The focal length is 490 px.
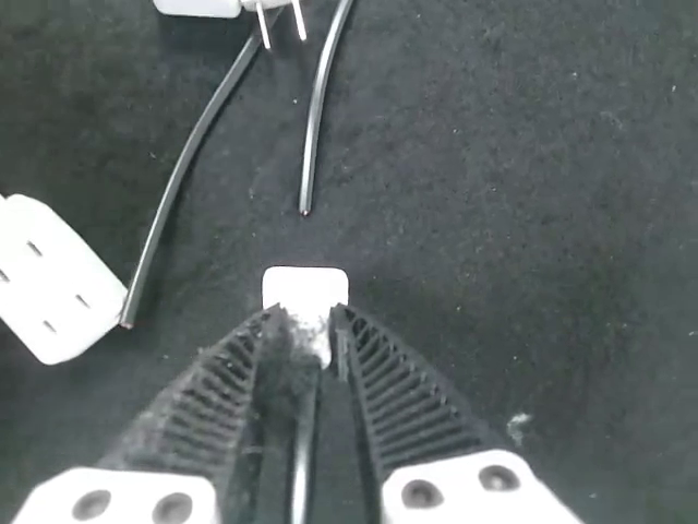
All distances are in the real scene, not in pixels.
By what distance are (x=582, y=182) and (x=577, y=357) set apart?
0.07 metres

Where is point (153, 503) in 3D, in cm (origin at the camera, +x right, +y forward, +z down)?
(-2.6, 6.9, 3.5)

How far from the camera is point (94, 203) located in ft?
0.56

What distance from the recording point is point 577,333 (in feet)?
0.67

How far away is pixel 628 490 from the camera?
209 millimetres

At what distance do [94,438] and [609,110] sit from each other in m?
0.23

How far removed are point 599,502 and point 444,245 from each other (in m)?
0.13

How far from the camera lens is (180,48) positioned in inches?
6.86

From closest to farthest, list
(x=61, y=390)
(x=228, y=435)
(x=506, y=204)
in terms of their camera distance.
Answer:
(x=228, y=435), (x=61, y=390), (x=506, y=204)

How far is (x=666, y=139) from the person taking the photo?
209 mm

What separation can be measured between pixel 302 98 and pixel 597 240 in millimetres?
131

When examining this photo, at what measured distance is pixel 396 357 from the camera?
10.4cm

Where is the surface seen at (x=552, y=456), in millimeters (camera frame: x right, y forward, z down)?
(85, 203, 82)

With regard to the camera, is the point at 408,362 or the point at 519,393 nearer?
the point at 408,362

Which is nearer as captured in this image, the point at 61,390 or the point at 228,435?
the point at 228,435

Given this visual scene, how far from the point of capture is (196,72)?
17.5 cm

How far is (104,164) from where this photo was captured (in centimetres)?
17.1

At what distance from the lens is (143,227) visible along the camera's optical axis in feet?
0.57

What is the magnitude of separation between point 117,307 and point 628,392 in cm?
20.3

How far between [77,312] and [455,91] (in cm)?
15.6

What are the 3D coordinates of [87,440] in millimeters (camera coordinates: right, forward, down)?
(-88, 172, 64)

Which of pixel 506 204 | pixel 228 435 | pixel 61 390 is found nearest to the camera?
pixel 228 435

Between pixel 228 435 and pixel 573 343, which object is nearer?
pixel 228 435
